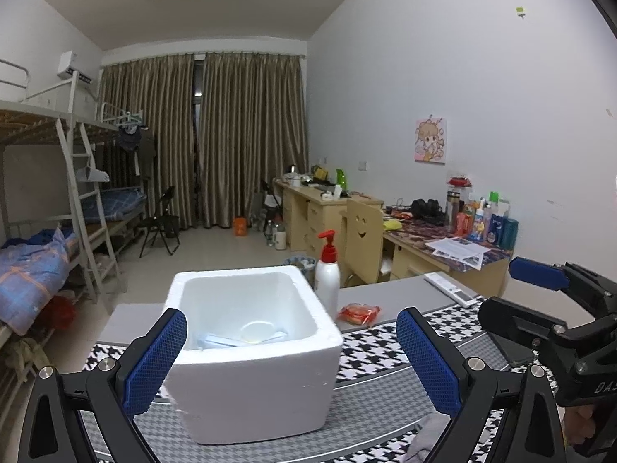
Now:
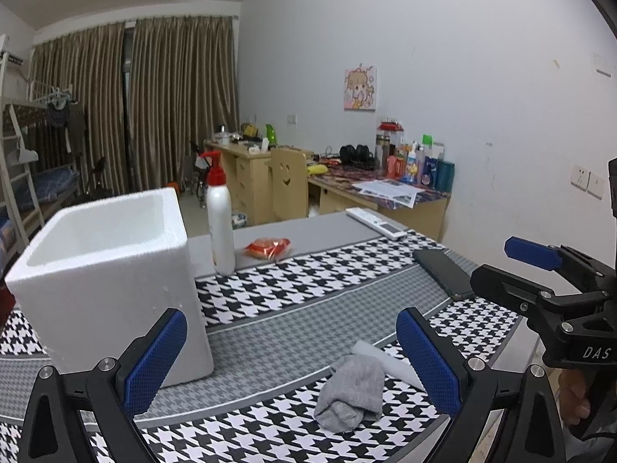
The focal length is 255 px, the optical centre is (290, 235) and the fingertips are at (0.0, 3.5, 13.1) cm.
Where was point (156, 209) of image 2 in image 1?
[289, 291]
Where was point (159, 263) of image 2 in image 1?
[319, 357]
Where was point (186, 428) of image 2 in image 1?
out of view
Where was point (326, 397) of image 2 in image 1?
[415, 448]
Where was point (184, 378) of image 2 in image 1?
[299, 431]
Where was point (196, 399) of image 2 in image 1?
[307, 448]
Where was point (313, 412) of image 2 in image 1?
[402, 458]
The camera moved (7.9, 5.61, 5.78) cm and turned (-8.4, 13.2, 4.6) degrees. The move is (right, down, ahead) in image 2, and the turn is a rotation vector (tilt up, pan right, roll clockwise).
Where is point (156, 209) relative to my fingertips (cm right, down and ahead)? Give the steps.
In image 1: (289, 291)
Lens distortion: too large to triangulate
Depth ≈ 29.1 cm
Right of the camera ≈ -17.0 cm
Down from the camera ≈ -3.3 cm
From the fingertips = (right, down, depth) - fingertips = (-17.0, -3.3, 29.1) - (0.0, 3.5, 13.1) = (-17.0, -6.8, 16.0) cm
Would the fingertips close on that exact spot? no
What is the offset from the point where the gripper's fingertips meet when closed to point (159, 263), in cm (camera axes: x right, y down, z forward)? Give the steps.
In image 1: (319, 357)
Lens distortion: too large to triangulate
Depth ≈ 16.4 cm
Right of the camera ≈ -9.4 cm
Down from the camera ≈ 2.0 cm
From the fingertips = (right, down, depth) - fingertips = (-9.4, 2.0, 16.4) - (0.0, 3.5, 13.1) = (-9.4, -1.5, 3.3) cm
Would the fingertips close on that exact spot? no
